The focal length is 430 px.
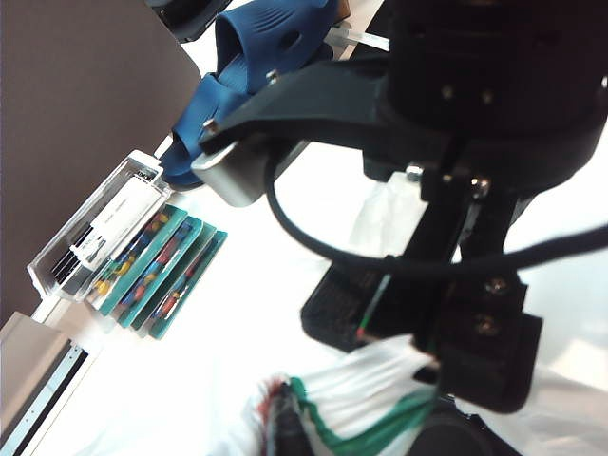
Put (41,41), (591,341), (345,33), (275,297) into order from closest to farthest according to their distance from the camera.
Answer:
(591,341)
(275,297)
(41,41)
(345,33)

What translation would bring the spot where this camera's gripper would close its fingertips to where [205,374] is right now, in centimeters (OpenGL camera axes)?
(-8.4, -9.0, -28.4)

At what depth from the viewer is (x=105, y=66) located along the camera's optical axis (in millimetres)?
534

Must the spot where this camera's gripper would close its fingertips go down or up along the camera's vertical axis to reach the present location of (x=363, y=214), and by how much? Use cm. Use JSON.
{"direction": "up", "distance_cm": 5.1}

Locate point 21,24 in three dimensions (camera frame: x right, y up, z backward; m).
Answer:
(-0.314, 0.221, -0.463)

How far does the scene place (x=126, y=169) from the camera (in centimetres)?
50.3

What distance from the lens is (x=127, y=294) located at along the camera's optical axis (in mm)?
451

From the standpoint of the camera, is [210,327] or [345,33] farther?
[345,33]

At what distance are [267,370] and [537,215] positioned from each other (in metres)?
0.231

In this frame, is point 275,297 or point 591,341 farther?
point 275,297

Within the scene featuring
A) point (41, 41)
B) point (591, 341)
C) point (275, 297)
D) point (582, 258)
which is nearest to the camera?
point (591, 341)

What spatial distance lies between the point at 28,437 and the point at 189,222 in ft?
0.963

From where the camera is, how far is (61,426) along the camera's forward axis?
1.462 ft

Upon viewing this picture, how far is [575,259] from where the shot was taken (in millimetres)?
265

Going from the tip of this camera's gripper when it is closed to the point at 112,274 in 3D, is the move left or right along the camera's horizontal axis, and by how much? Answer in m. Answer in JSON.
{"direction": "left", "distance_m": 0.199}

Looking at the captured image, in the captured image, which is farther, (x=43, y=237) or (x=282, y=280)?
(x=43, y=237)

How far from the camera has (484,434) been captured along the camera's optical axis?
0.237 metres

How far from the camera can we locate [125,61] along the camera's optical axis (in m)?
0.550

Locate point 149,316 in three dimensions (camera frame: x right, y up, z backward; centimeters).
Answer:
(-17.0, -9.2, -45.4)

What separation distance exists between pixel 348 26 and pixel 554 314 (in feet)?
1.564

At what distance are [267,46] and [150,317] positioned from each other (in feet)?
1.082

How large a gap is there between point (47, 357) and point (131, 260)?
18.1cm

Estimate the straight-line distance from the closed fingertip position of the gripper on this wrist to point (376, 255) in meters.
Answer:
0.261

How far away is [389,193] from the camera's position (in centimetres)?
37.7

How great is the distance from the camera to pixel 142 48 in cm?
56.1

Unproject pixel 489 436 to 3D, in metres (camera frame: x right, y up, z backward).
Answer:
(0.097, -0.113, -0.237)

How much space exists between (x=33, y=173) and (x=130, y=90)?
156 mm
